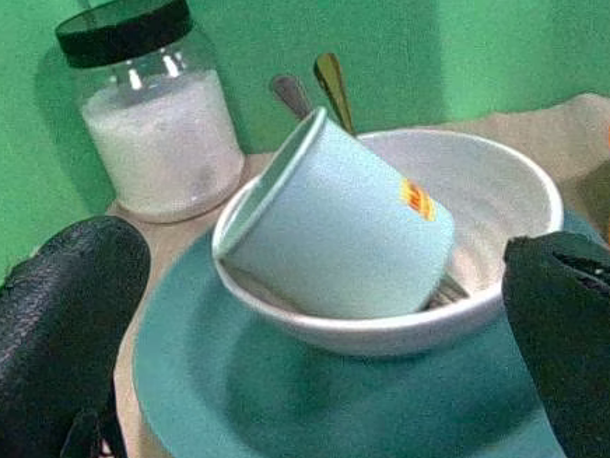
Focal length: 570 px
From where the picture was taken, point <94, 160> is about 44 centimetres away.
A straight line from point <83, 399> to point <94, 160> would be 40 centimetres long.
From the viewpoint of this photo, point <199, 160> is 41 centimetres away.
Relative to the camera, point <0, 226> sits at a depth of 36 centimetres.
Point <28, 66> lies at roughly 39 centimetres from the camera.
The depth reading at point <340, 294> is 23 centimetres.
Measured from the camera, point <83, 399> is 8 centimetres away.
